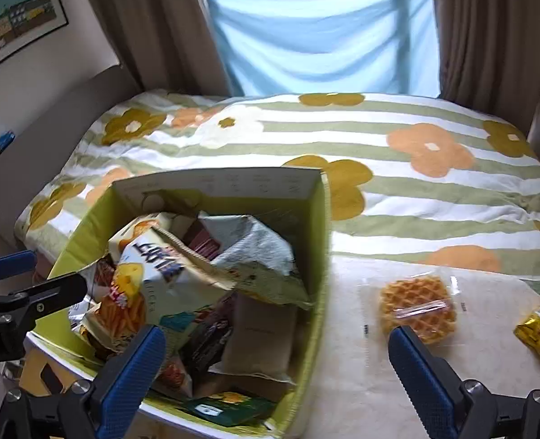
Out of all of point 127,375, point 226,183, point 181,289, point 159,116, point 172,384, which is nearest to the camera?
point 127,375

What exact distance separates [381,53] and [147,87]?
48.00 inches

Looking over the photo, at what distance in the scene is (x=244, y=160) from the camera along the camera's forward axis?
2.768ft

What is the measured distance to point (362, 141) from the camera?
0.80 metres

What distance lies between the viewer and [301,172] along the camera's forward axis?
284mm

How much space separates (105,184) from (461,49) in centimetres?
144.6

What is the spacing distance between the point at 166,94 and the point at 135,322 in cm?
136.7

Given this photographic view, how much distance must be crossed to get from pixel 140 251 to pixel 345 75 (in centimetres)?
134.7

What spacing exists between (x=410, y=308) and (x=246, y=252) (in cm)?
17.9

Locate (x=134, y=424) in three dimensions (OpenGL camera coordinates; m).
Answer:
(-0.164, -0.235, -0.229)

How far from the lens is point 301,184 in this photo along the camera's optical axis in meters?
0.29

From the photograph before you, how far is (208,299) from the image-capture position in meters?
0.19

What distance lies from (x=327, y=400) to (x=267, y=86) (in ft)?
4.80

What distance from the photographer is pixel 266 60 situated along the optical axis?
126.6 cm

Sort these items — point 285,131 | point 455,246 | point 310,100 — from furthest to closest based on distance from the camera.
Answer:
point 310,100, point 285,131, point 455,246

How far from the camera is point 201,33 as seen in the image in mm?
1091

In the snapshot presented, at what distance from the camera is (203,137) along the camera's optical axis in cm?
98.8

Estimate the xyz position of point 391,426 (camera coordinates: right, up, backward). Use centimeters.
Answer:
(11.8, -19.5, -19.1)

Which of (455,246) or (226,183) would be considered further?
(455,246)

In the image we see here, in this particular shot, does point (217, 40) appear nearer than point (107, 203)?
No

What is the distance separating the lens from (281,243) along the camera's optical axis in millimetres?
260

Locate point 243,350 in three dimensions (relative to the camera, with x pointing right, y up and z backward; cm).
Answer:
(-2.6, -12.6, -24.6)

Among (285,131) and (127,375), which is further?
(285,131)
